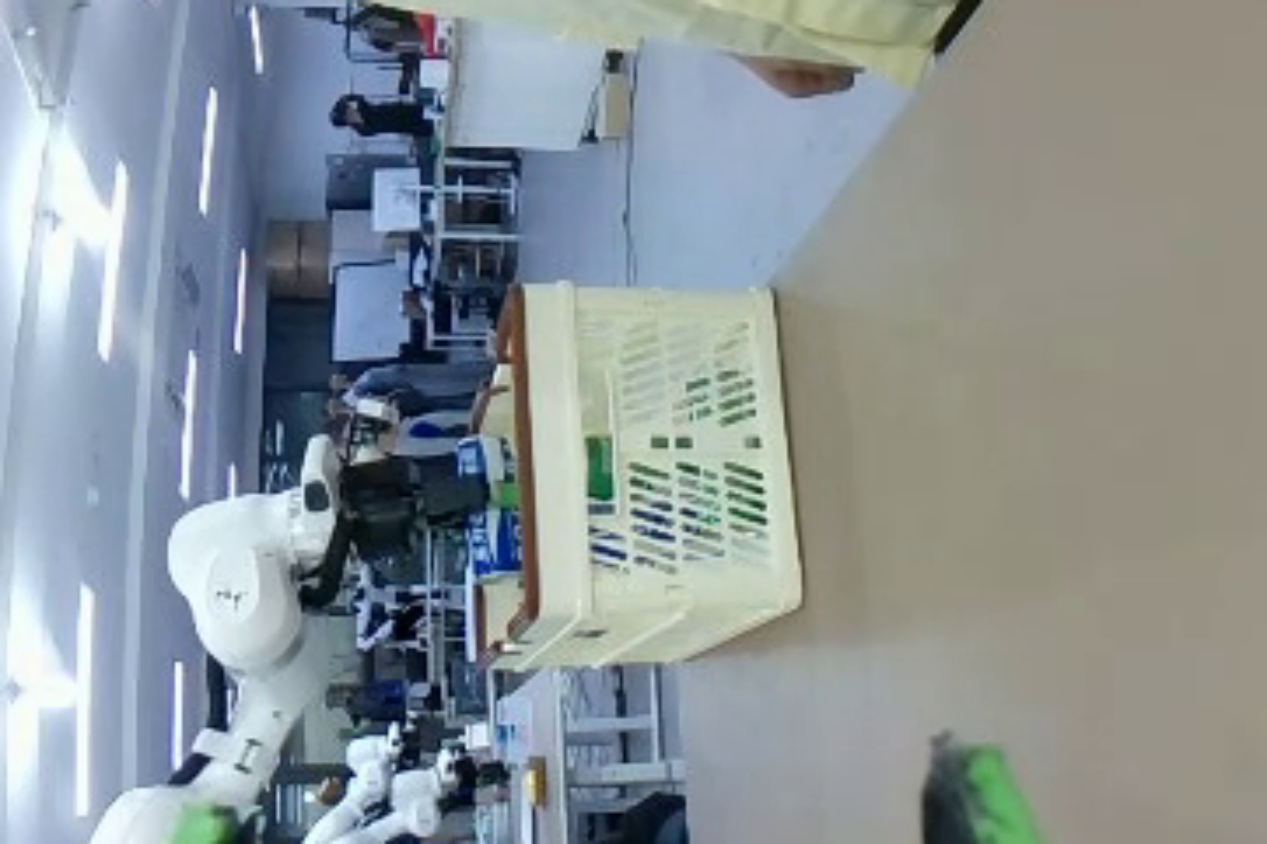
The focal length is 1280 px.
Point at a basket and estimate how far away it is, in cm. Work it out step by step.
Pixel: (645, 467)
Opposite edges: (533, 476), (792, 480)
Size in the image = √((792 - 533)² + (480 - 476)²) = 259 px
Real size ≈ 17.7 cm
Depth = focal length · real size / size in the image = 1280 · 17.7 / 259 = 87.5 cm
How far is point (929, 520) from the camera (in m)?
0.669
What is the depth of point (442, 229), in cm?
487.5
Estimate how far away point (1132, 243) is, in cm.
46.6
